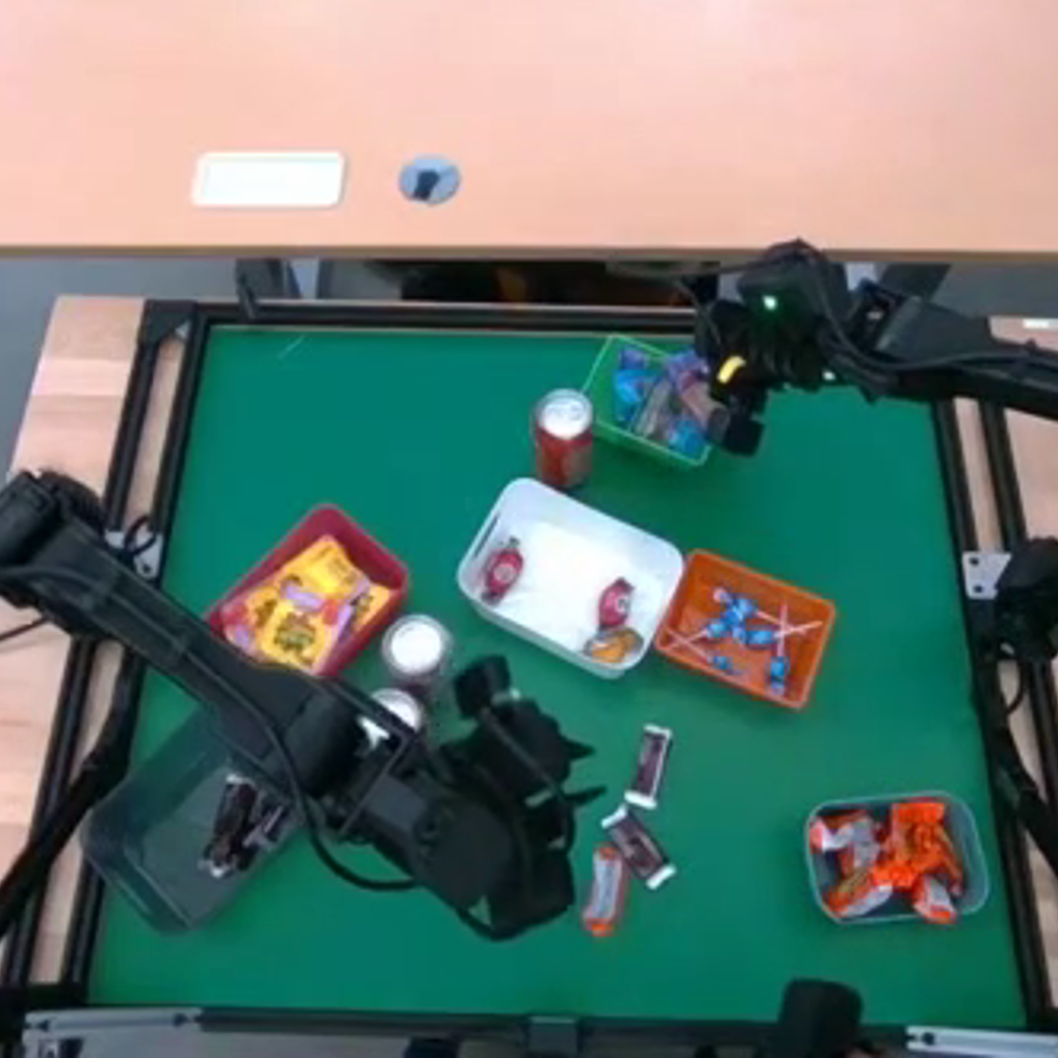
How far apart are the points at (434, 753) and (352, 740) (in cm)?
7.4
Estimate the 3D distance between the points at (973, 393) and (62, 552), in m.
0.647
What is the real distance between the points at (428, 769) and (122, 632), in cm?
21.1
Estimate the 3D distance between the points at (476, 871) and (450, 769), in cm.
9.2
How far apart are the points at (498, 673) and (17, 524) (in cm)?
34.0
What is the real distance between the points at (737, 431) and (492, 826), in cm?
46.0
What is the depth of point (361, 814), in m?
0.608
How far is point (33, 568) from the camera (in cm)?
61.9
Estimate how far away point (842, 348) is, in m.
0.793
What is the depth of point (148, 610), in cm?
62.3
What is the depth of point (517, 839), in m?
0.699
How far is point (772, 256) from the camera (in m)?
0.830
